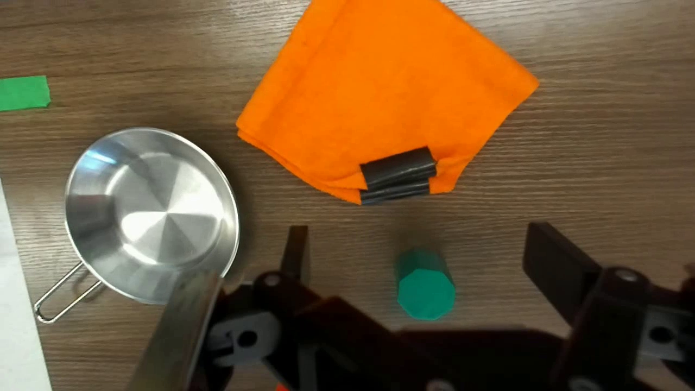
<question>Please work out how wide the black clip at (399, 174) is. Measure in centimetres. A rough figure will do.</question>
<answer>Around 3 centimetres across.</answer>
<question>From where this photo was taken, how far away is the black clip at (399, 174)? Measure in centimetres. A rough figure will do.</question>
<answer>It's 28 centimetres away.</answer>
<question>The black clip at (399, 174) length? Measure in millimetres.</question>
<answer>Roughly 50 millimetres.</answer>
